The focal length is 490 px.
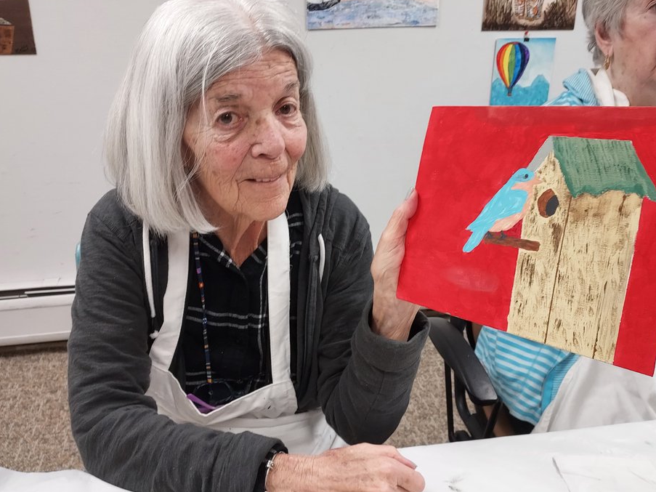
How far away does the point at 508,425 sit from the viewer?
1249 mm

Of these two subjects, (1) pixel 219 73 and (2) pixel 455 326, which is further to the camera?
(2) pixel 455 326

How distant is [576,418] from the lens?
42.4 inches

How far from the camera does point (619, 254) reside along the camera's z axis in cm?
59

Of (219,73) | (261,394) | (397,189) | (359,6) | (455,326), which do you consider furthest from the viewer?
(397,189)

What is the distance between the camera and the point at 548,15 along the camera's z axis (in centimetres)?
219

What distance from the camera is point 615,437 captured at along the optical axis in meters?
0.82

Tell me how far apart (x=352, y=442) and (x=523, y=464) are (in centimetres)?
33

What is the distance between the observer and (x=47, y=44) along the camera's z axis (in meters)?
1.93

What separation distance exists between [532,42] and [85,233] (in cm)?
211

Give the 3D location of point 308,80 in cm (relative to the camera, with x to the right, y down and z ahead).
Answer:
(-4, -32, 95)

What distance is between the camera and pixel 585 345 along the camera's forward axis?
602mm

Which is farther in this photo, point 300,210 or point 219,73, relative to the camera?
point 300,210

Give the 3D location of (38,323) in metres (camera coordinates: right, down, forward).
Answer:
(-1.35, 0.36, 2.27)

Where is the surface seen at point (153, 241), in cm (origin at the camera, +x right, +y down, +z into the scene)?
(-32, -1, 90)

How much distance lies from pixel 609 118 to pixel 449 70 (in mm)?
1804

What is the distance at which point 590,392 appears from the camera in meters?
1.06

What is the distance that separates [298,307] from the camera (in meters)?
0.98

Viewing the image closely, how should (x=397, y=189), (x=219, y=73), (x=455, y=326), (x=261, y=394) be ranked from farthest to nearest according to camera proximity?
(x=397, y=189), (x=455, y=326), (x=261, y=394), (x=219, y=73)

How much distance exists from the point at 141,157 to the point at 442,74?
176 cm

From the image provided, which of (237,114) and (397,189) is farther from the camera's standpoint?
(397,189)

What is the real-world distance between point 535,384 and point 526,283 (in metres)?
0.59

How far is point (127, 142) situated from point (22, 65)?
4.82 feet
